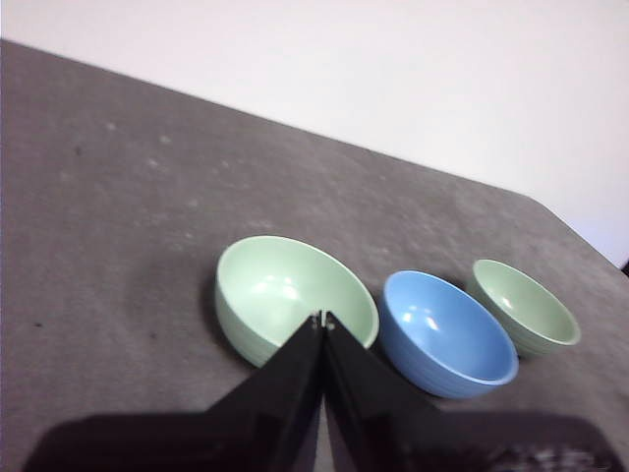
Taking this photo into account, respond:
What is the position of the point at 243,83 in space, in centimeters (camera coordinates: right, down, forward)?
(-13.5, -26.4, 76.8)

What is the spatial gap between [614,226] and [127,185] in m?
1.390

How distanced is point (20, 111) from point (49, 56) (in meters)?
0.196

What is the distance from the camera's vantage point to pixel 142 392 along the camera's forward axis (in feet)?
0.945

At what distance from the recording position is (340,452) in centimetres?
9.7

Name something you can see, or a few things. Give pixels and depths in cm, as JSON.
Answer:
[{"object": "blue bowl", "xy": [449, 333], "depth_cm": 46.6}]

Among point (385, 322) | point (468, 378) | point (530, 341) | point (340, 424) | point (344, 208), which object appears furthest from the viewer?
point (344, 208)

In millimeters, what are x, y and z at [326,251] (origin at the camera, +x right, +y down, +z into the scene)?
(6, 18, 533)

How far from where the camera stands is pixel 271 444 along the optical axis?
6.6 cm

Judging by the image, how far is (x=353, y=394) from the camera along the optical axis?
0.084 metres

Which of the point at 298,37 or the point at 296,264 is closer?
the point at 296,264

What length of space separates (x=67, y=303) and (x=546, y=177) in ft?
3.659

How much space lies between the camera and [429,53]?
837 millimetres

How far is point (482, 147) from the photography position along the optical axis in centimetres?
101.9

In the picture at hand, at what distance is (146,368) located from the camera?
0.303 m

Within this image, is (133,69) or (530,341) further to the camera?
(133,69)

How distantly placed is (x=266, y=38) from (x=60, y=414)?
64.2 centimetres

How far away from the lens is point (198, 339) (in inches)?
13.46
